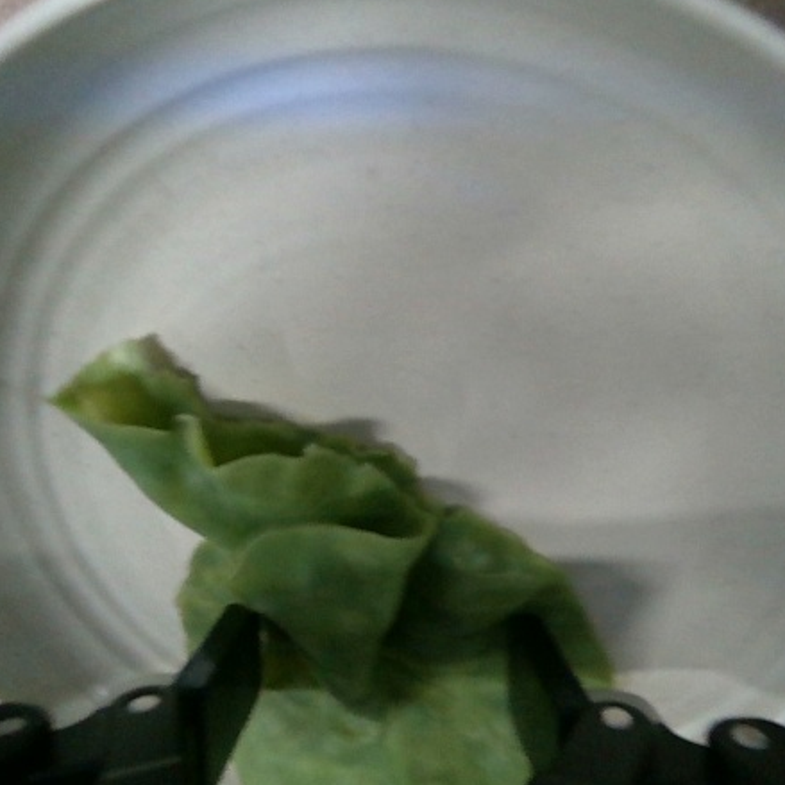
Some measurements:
If you compare the beige plate at (565, 231) and the lettuce at (335, 555), the one nearest the gripper jaws is the lettuce.
